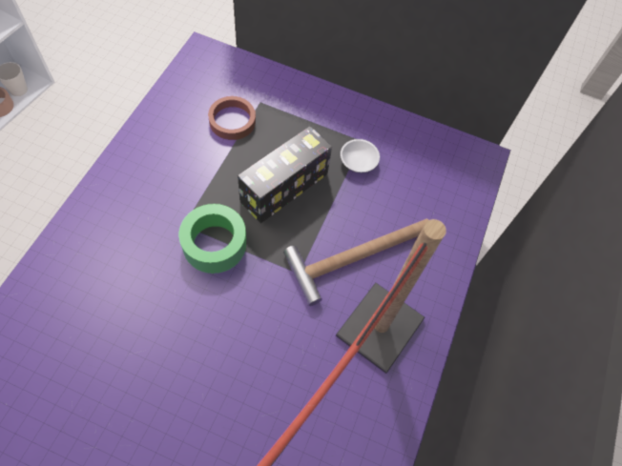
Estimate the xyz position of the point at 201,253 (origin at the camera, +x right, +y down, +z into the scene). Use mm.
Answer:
(-188, 35, 981)

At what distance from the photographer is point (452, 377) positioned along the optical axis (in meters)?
1.364

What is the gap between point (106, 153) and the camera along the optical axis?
1.118 metres

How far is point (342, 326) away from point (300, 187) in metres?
0.278

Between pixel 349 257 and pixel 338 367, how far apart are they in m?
0.356

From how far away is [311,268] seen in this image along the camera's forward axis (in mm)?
1006

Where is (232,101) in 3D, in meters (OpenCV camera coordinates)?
(-0.163, -0.273, 1.175)

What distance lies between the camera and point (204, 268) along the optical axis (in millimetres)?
1000

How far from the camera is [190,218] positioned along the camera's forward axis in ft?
3.314

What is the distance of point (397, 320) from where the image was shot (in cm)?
98.3

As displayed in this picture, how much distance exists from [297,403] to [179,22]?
1.708m

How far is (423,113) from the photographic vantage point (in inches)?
59.25

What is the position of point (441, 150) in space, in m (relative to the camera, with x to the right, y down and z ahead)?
(0.272, -0.173, 1.176)

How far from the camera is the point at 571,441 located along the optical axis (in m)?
0.625

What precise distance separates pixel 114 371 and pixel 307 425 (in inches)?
12.81

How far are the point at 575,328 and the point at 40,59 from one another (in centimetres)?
182.2

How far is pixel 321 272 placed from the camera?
1010 mm
